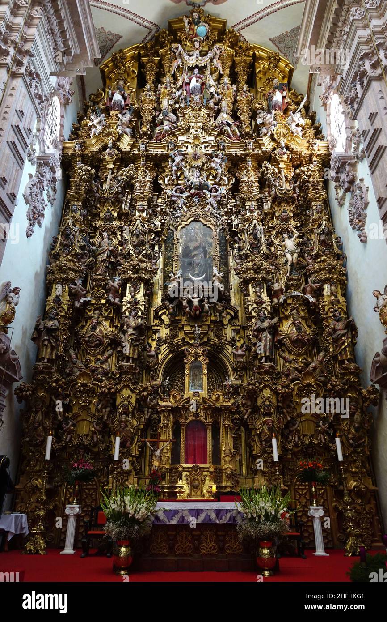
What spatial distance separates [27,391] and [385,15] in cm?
1133

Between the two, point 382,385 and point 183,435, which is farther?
point 183,435

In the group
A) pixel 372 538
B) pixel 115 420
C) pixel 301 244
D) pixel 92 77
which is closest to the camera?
pixel 372 538

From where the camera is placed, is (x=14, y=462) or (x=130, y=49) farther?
(x=130, y=49)

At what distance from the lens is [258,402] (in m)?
12.0

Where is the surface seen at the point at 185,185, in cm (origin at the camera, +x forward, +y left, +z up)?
(1520, 27, 433)

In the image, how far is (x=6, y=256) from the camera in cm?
1027

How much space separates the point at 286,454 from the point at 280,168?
9509 mm

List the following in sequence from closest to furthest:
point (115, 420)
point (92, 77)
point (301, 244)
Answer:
point (115, 420) → point (301, 244) → point (92, 77)

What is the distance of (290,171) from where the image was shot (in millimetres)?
15383

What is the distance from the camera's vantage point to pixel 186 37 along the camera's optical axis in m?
17.7

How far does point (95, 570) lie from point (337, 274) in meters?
9.93

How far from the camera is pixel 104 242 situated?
14141mm

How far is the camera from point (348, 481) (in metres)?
10.6

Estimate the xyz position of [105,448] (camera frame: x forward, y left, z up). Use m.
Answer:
(11.84, 2.36, -3.68)

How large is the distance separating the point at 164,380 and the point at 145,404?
1.05 m

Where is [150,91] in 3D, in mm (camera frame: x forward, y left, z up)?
(17031, 1662, 8467)

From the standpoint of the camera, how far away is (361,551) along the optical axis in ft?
18.8

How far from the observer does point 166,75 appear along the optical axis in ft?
57.4

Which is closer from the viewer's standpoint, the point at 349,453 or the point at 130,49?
the point at 349,453

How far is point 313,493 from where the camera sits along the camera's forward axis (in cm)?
980

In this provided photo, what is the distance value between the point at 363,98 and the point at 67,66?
25.4ft

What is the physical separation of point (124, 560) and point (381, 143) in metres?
8.60
